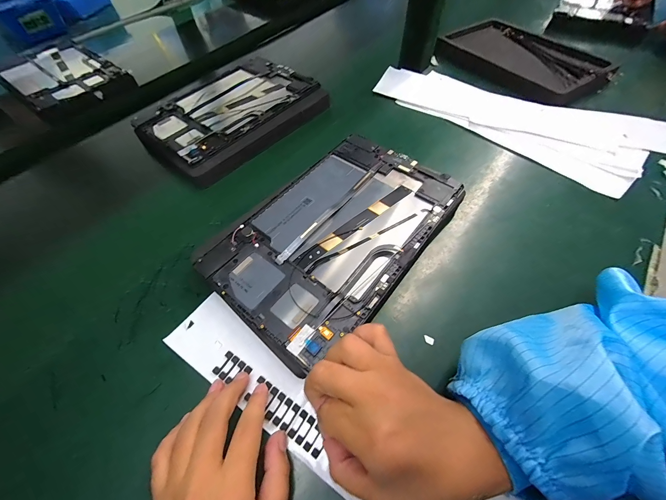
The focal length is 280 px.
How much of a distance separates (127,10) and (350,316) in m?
1.280

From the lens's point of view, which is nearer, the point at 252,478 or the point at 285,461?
the point at 252,478

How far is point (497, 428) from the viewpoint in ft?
0.510

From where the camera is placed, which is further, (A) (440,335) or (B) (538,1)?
(B) (538,1)

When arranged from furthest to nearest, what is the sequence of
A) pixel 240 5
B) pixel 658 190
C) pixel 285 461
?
pixel 240 5 → pixel 658 190 → pixel 285 461

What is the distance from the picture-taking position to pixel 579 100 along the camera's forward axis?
437 millimetres

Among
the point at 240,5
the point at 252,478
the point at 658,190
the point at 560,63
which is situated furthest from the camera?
the point at 240,5

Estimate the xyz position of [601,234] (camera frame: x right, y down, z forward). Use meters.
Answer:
(0.279, -0.016, 0.291)

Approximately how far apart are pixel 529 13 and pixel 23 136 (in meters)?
1.049

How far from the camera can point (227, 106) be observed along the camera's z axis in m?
0.405

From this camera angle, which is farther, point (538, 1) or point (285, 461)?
point (538, 1)

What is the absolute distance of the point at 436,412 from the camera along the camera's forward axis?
16.5cm

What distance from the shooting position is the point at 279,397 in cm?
21.5

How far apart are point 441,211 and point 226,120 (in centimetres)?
31.1

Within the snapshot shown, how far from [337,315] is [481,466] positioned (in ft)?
0.403

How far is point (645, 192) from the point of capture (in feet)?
1.032

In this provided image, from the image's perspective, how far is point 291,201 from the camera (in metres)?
0.292

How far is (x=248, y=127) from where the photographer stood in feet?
1.227

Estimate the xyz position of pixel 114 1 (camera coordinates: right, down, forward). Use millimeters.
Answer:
(-688, -782, 883)

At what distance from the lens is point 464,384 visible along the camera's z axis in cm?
18.4

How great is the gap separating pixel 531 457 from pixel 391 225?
187mm

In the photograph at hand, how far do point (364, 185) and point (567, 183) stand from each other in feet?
0.800

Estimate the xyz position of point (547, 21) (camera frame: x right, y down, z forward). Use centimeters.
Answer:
(41.3, -43.9, 54.0)
